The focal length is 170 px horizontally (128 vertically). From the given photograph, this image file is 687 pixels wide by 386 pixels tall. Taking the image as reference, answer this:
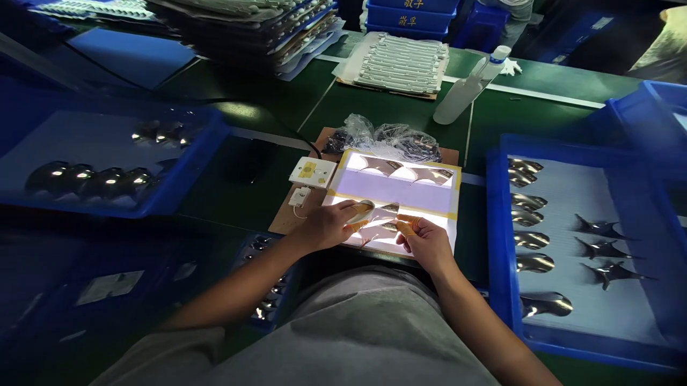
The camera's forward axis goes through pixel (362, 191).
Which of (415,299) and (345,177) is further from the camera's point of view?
(345,177)

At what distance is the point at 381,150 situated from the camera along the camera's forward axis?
15.79 inches

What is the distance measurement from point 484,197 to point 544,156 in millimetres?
254

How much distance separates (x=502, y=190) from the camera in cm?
37.5

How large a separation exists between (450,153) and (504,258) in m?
0.346

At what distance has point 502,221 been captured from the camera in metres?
0.356

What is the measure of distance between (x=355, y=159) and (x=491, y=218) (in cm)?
36.9

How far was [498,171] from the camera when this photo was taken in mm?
410

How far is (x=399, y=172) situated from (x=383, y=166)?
0.043 meters

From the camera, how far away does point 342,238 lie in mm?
284

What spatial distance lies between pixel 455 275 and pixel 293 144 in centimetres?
51.0

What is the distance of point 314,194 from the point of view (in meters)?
0.419

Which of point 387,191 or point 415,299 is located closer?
point 415,299

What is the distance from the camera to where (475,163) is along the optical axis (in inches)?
19.41

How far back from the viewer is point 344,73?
0.610m

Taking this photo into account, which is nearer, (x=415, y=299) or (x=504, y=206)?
(x=415, y=299)

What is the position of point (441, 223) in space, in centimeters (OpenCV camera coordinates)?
(17.2, 9.2, 37.1)

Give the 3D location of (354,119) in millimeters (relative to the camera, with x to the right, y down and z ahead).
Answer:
(-19, -228, 409)

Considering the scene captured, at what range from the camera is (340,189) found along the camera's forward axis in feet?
1.360

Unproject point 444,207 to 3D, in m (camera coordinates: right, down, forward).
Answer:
(0.187, 0.048, 0.389)

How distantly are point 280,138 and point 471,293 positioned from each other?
0.586 m
